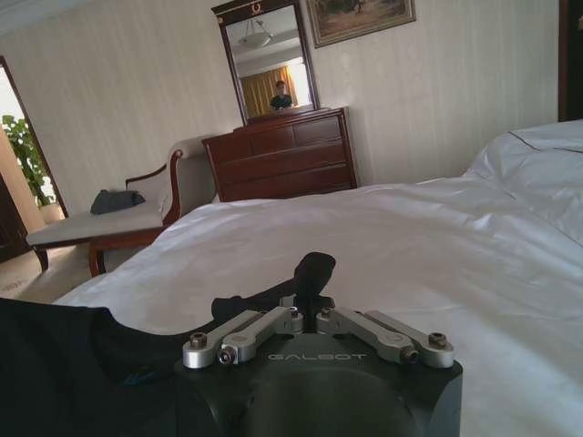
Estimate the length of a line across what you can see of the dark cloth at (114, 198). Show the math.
Real span ≈ 43.8 cm
Edge pixels: (93, 203), (140, 194)
Span in the image = √((140 - 93)² + (203 - 194)²) = 48 px
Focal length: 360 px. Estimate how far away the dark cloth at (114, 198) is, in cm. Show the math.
Depth = focal length · real span / span in the image = 360 · 43.8 / 48 = 328.5 cm
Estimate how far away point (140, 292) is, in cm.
76.5
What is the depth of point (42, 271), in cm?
333.8
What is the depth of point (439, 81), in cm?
281.2
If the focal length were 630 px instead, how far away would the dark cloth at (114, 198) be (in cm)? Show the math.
Depth = focal length · real span / span in the image = 630 · 43.8 / 48 = 574.9 cm
